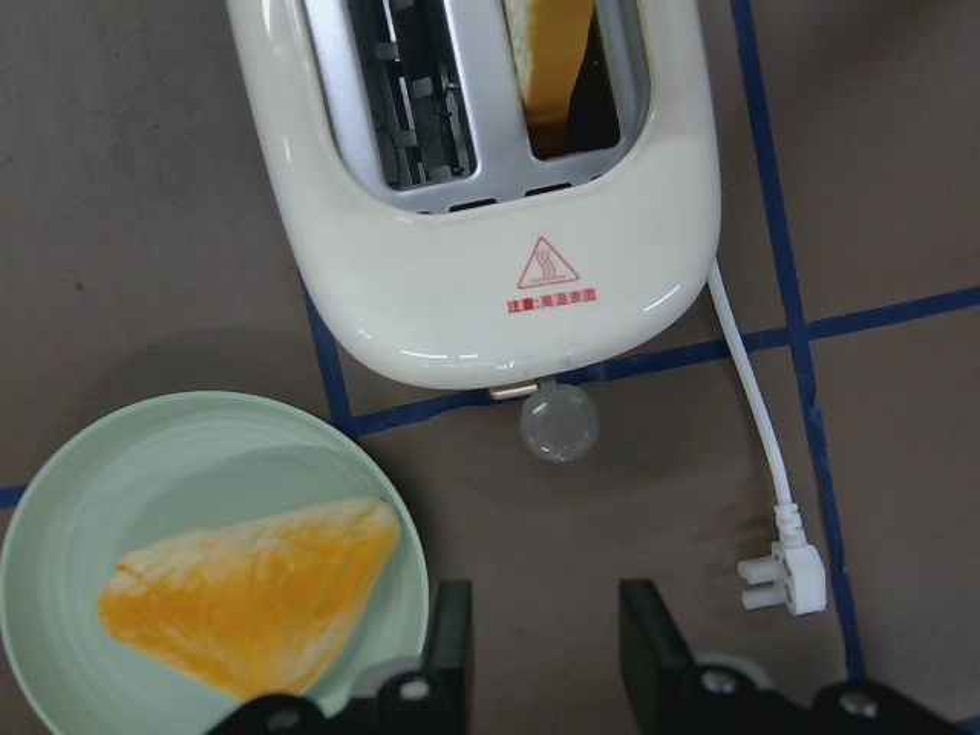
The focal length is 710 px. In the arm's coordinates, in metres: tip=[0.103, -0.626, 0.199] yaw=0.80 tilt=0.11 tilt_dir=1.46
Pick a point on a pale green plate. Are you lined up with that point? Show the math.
Pale green plate: at (175, 463)
Where the gripper would land: (483, 474)
Error right in the image ≈ -0.151 m
Error up in the image ≈ 0.011 m
Image right, in the arm's axes = (cos(yaw), sin(yaw)) = (cos(0.80), sin(0.80)) = (0.697, 0.717)
Image up, in the arm's axes = (-sin(yaw), cos(yaw)) = (-0.717, 0.697)
Move = error right * image right + error up * image up = -0.151 * (0.697, 0.717) + 0.011 * (-0.717, 0.697) = (-0.113, -0.101) m
Goal = tip + move = (0.103, -0.626) + (-0.113, -0.101) = (-0.010, -0.727) m
Length of the move = sqrt((-0.113)^2 + (-0.101)^2) = 0.152 m
Lined up (within 0.02 m)? 0.152 >= 0.02, so no
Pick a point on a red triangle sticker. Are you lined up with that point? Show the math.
Red triangle sticker: at (545, 268)
Where the gripper would land: (483, 474)
Error right in the image ≈ 0.007 m
Error up in the image ≈ 0.086 m
Image right, in the arm's axes = (cos(yaw), sin(yaw)) = (cos(0.80), sin(0.80)) = (0.697, 0.717)
Image up, in the arm's axes = (-sin(yaw), cos(yaw)) = (-0.717, 0.697)
Move = error right * image right + error up * image up = 0.007 * (0.697, 0.717) + 0.086 * (-0.717, 0.697) = (-0.057, 0.065) m
Goal = tip + move = (0.103, -0.626) + (-0.057, 0.065) = (0.046, -0.561) m
Length of the move = sqrt((-0.057)^2 + 0.065^2) = 0.086 m
Lined up (within 0.02 m)? 0.086 >= 0.02, so no
